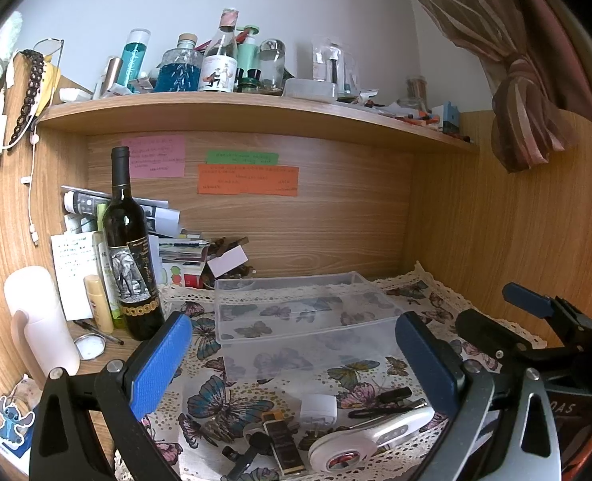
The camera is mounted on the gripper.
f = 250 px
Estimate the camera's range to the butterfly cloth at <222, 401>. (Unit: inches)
8.9 in
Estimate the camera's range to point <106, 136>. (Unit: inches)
14.0 in
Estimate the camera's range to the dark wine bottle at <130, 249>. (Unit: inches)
10.7 in
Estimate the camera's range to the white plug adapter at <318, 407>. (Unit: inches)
7.8 in
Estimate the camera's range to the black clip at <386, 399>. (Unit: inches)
9.3 in
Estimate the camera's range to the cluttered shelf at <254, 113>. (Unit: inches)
11.8 in
